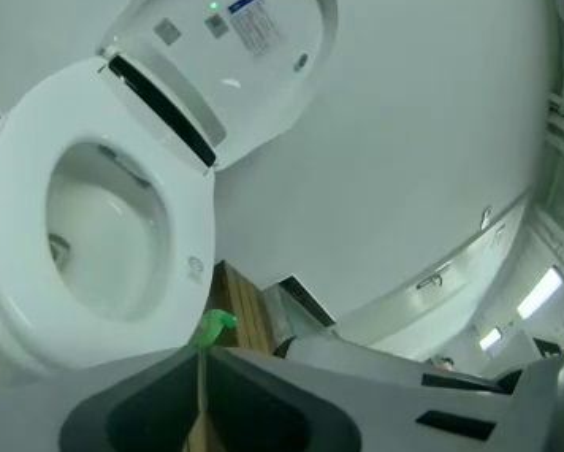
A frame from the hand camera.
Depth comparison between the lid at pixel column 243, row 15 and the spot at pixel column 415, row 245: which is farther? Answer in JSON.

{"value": "spot at pixel column 415, row 245"}

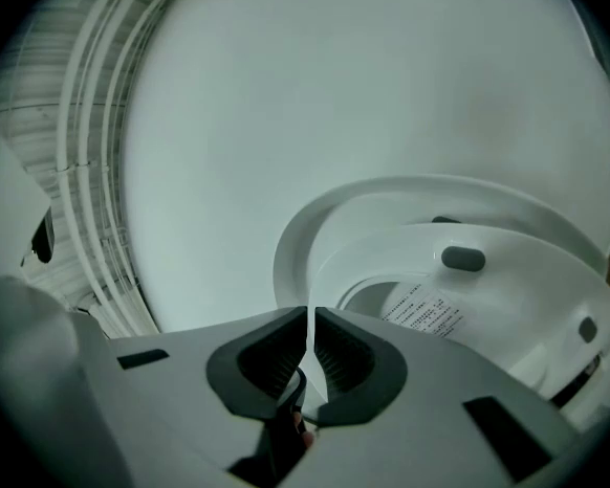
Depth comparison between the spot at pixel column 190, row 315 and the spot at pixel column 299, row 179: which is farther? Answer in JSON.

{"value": "spot at pixel column 190, row 315"}

